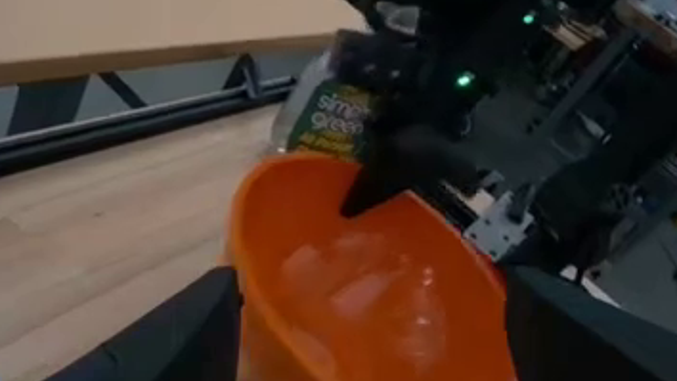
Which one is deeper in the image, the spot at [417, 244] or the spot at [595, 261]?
The spot at [595, 261]
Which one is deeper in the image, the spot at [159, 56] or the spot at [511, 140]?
The spot at [511, 140]
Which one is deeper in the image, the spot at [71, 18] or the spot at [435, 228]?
The spot at [71, 18]
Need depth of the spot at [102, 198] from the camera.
Around 52.1 cm
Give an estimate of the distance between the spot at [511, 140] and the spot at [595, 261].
Around 279.2 cm
